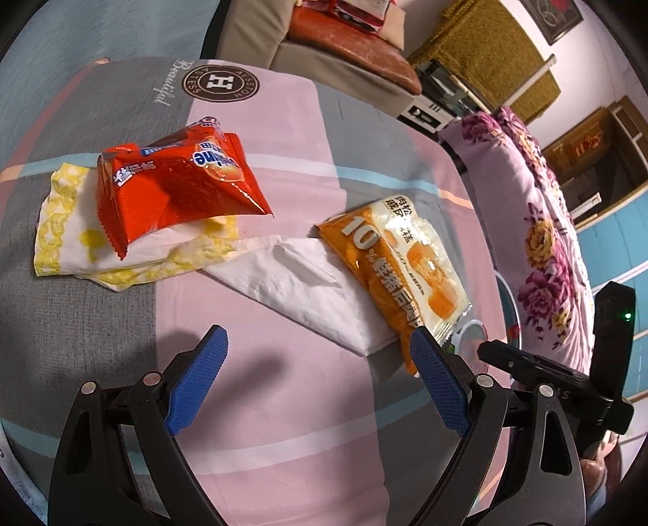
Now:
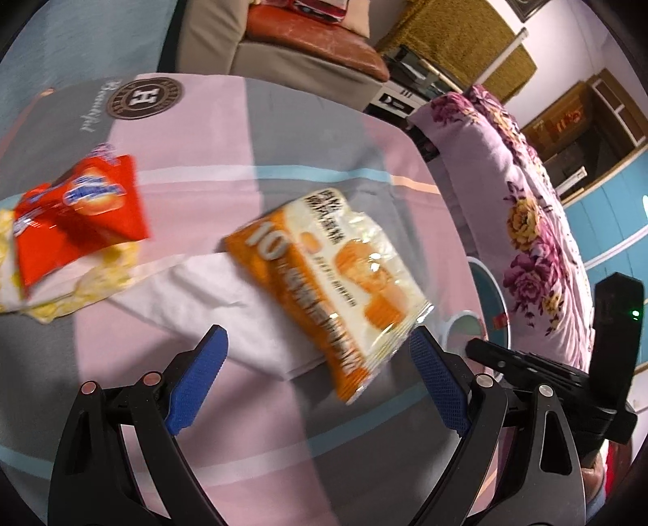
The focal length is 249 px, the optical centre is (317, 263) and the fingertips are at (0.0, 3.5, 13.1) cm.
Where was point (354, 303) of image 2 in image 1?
[423, 293]
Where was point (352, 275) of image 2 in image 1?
[419, 270]
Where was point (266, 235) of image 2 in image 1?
[359, 227]
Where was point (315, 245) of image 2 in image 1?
[394, 242]
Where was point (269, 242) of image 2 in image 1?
[362, 233]
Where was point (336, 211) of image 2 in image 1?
[408, 215]
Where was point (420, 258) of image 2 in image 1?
[461, 264]
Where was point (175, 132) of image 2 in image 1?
[258, 121]
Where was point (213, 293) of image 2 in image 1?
[316, 272]
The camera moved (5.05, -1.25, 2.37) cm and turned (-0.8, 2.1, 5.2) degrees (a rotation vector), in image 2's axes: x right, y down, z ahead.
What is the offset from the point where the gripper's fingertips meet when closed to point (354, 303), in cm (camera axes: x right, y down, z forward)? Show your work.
Match in image 1: (423, 293)
Lens distortion: too large to triangulate
Estimated depth ≈ 14.9 cm
Right of the camera = (x - centre x) * depth / focal length = (354 - 317) * 14.9 / 249 = 2.2 cm
Down from the camera = (y - centre y) * depth / focal length = (303 - 263) * 14.9 / 249 = 2.4 cm
From the fingertips = (right, down, depth) - fingertips = (2.2, 2.4, 14.9) - (0.0, 3.5, 13.1) = (2.2, -1.1, 1.8) cm
Between the fingers? no
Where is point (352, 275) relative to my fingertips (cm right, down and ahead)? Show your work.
Match in image 1: (419, 270)
Lens distortion: too large to triangulate
Estimated depth ≈ 16.0 cm
Right of the camera = (x - centre x) * depth / focal length = (352 - 317) * 16.0 / 249 = 2.2 cm
Down from the camera = (y - centre y) * depth / focal length = (275 - 263) * 16.0 / 249 = 0.8 cm
From the fingertips = (right, down, depth) - fingertips = (2.2, 0.8, 16.0) - (0.0, 3.5, 13.1) = (2.2, -2.7, 2.9) cm
Between the fingers? no
